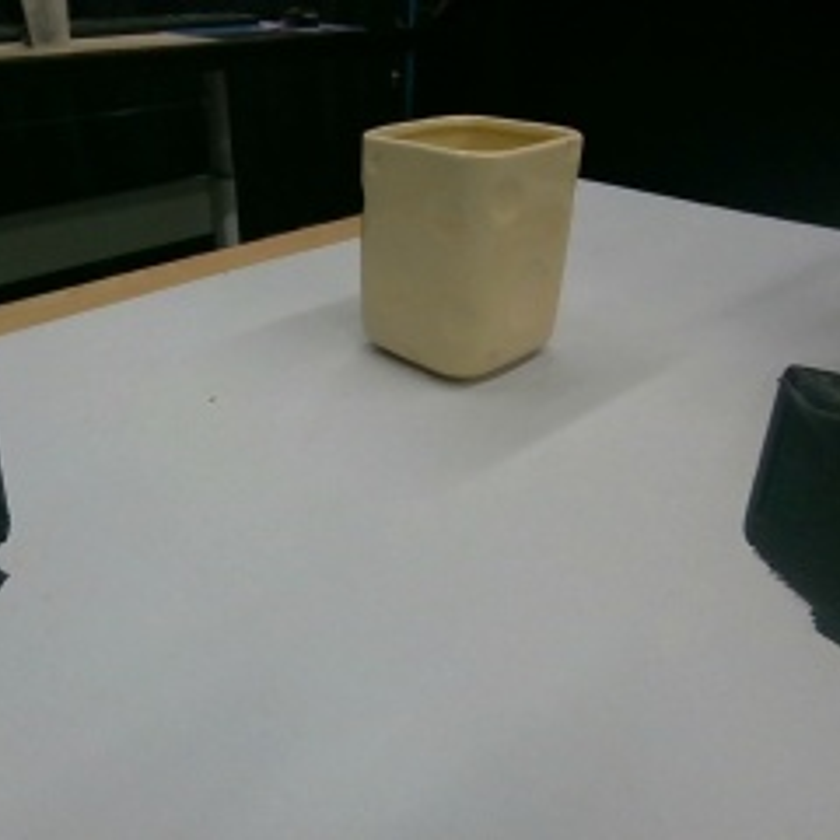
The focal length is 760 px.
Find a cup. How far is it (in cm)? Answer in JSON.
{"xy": [467, 176], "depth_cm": 31.8}
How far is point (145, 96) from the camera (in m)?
2.04
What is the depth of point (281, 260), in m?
0.54
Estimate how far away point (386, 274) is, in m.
0.37
